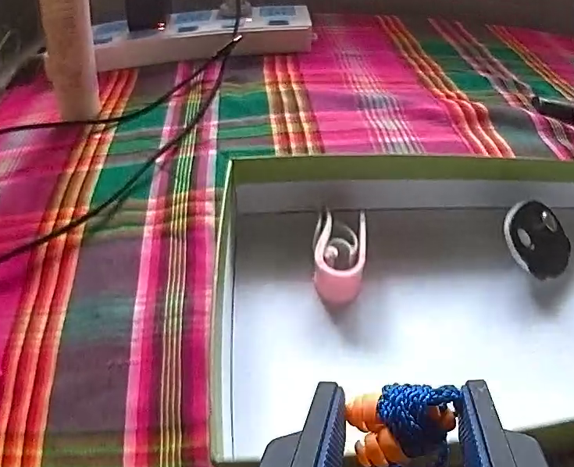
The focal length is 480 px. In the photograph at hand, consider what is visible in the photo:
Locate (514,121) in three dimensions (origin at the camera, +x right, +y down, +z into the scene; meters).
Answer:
(0.165, -0.087, 0.325)

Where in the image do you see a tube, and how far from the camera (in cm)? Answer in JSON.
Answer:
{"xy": [69, 24], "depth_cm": 28.8}

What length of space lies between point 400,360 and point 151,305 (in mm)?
112

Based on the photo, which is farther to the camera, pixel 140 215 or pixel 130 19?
pixel 130 19

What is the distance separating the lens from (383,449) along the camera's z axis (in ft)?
0.35

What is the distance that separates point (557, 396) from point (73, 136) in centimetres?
33.6

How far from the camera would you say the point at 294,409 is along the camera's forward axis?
170mm

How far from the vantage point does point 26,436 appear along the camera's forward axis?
16.3cm

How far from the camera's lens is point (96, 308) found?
20.9 cm

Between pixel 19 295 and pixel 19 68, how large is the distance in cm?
34.6

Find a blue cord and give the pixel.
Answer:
(401,426)

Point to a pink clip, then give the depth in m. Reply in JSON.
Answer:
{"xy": [339, 262], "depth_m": 0.210}

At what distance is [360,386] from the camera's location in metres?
0.17

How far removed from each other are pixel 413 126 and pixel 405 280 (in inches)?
5.71

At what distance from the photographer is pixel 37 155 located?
30.5 centimetres

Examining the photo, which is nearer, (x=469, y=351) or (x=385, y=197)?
(x=469, y=351)

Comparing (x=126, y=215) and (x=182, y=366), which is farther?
(x=126, y=215)

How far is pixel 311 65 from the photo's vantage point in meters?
0.39

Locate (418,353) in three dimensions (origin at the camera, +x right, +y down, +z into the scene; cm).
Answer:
(5.2, 4.8, 18.5)

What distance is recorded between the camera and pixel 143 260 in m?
0.23
